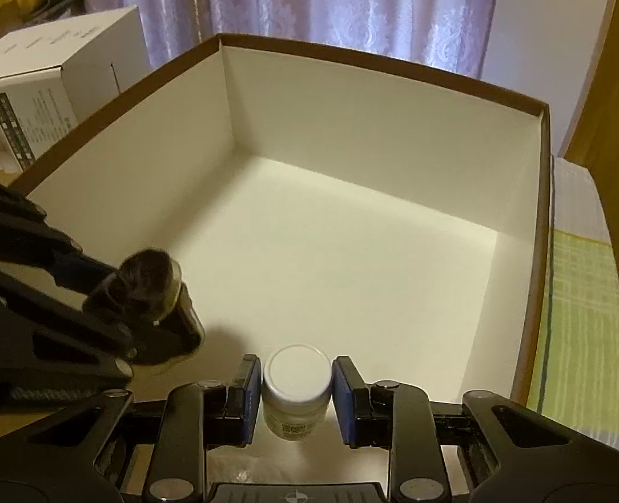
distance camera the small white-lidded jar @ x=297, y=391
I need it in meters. 0.123 meters
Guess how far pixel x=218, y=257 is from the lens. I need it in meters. 0.302 meters
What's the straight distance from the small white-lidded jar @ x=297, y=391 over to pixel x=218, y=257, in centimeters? 19.4 centimeters
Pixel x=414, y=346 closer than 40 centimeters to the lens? yes
